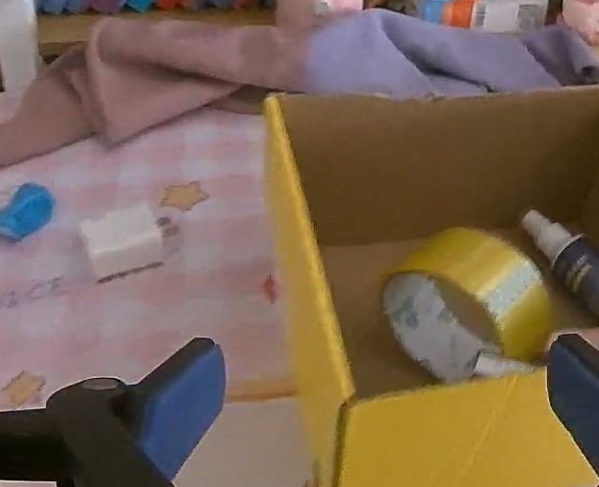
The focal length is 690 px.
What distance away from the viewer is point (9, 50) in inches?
24.30

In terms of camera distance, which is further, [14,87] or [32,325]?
[14,87]

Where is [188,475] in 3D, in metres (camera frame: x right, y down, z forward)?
(-0.059, 0.118, 0.337)

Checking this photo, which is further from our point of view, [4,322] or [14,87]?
[14,87]

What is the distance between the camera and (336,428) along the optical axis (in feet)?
0.813

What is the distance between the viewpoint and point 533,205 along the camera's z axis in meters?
0.472

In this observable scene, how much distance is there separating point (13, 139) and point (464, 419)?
1.483ft

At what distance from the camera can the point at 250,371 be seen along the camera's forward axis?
39.1 centimetres

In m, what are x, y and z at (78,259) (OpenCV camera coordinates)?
(-0.153, 0.013, 0.460)

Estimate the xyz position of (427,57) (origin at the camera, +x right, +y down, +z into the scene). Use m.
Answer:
(0.120, -0.176, 0.632)

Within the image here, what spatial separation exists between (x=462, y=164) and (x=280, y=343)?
164mm

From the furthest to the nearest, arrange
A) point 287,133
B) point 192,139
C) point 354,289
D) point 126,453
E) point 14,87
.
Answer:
point 14,87
point 192,139
point 354,289
point 287,133
point 126,453

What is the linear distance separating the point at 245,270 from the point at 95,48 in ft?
0.861

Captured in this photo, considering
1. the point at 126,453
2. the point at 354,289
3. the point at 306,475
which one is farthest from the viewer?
the point at 354,289

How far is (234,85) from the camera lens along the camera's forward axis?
60.3cm

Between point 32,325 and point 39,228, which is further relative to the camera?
point 39,228

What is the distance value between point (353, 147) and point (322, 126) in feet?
0.085

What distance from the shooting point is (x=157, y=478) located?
7.7 centimetres

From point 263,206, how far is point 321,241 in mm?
67

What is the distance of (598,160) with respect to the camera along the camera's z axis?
44.9 cm

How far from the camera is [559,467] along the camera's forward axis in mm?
299

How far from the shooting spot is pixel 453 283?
0.331 m
